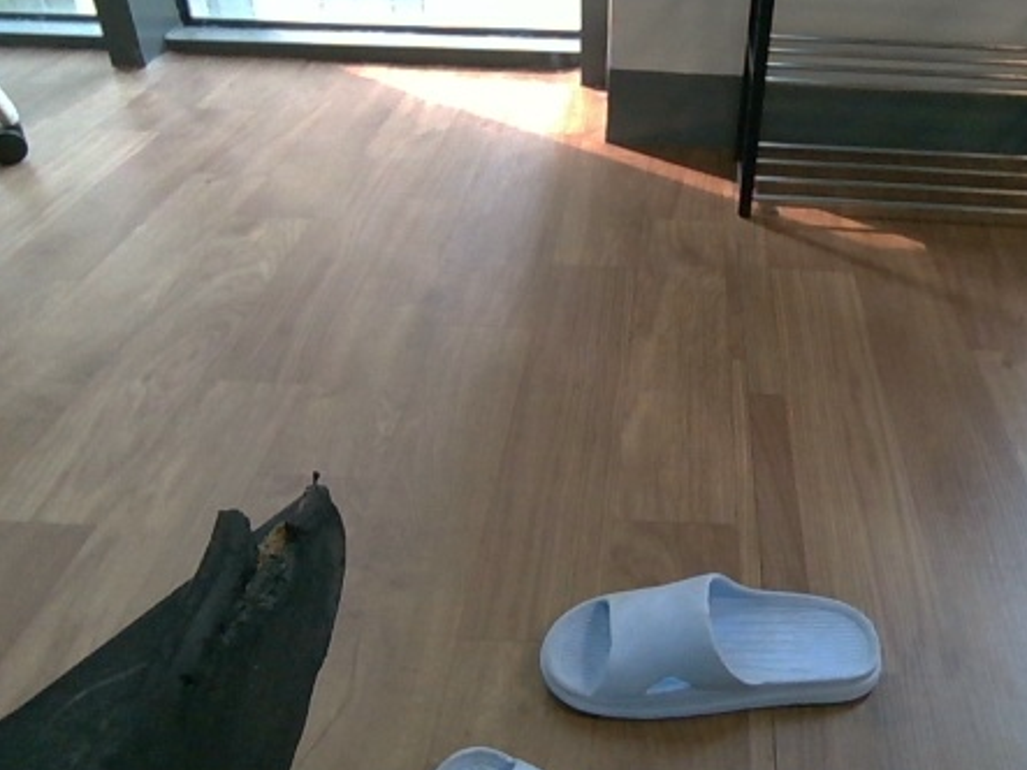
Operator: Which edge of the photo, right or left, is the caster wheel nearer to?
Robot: left
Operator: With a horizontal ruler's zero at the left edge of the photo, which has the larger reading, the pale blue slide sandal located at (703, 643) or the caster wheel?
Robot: the pale blue slide sandal
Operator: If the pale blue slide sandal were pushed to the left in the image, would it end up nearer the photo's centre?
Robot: yes
